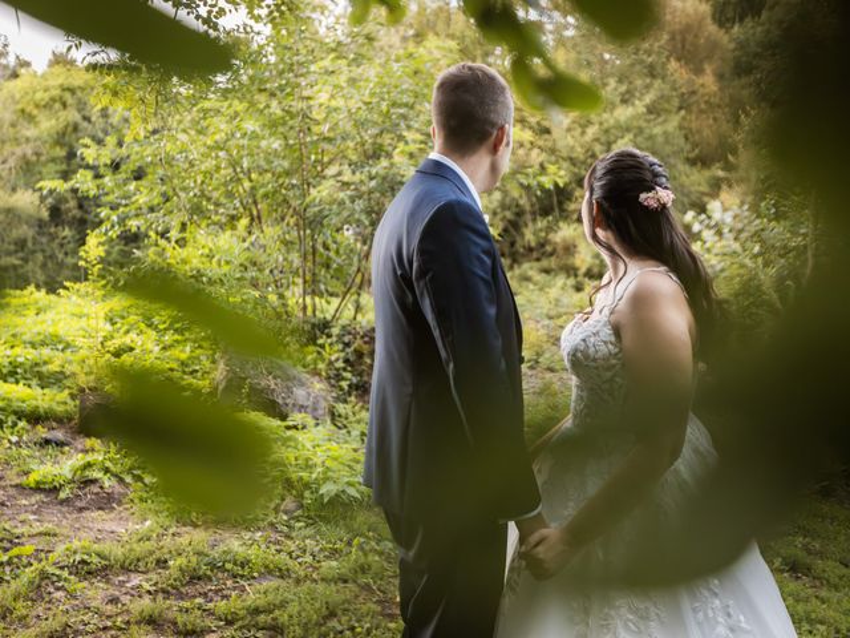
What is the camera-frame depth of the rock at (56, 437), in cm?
347.1
